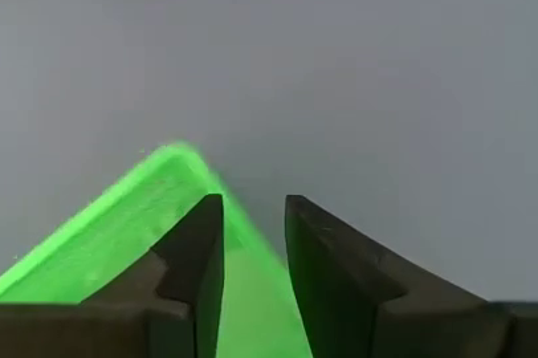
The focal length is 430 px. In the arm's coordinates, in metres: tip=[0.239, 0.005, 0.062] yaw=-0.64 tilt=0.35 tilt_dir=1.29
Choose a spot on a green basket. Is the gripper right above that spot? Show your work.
Green basket: pixel (118, 227)
Spot straight below the gripper: (259, 179)
Offset right in the image ~ -0.067 m
Offset up in the image ~ -0.024 m
Image right, in the arm's axes = (cos(yaw), sin(yaw)) = (cos(-0.64), sin(-0.64)) = (0.802, -0.597)
Image up, in the arm's axes = (-sin(yaw), cos(yaw)) = (0.597, 0.802)
Move = offset right * image right + offset up * image up = -0.067 * (0.802, -0.597) + (-0.024) * (0.597, 0.802) = (-0.068, 0.021) m
Target = tip + move = (0.239, 0.005) + (-0.068, 0.021) = (0.171, 0.026) m
Length of the move = sqrt((-0.068)**2 + 0.021**2) = 0.071 m
Lined up (within 0.02 m)? 0.071 >= 0.02, so no
